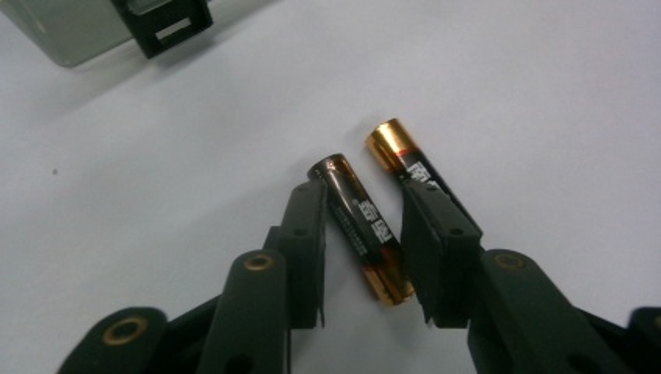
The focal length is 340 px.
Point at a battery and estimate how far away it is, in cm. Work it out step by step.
Location: (374, 245)
Endpoints: (325, 160), (405, 299)
Size in the image = √((405 - 325)² + (299 - 160)²) = 160 px
Physical size ≈ 5.1 cm
Distance from the camera = focal length × physical size / size in the image = 340 × 5.1 / 160 = 10.8 cm
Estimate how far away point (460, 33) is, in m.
0.152
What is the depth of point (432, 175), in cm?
11.2
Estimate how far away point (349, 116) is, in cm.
13.0
